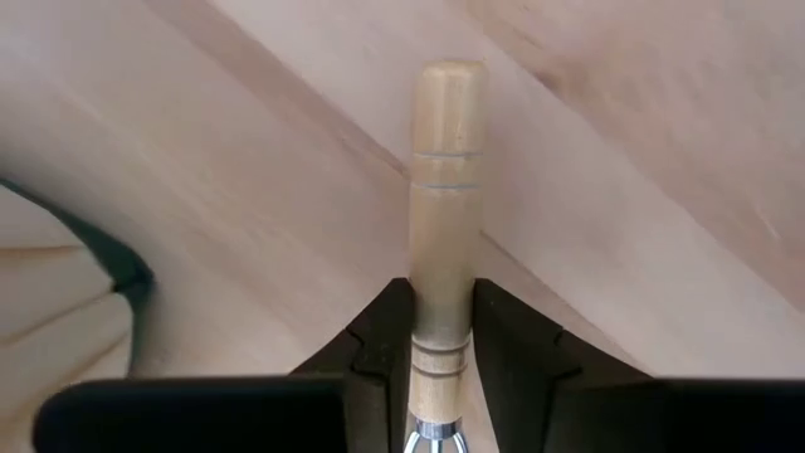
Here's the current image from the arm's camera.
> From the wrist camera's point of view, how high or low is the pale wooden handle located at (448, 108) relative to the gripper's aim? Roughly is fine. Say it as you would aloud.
five centimetres up
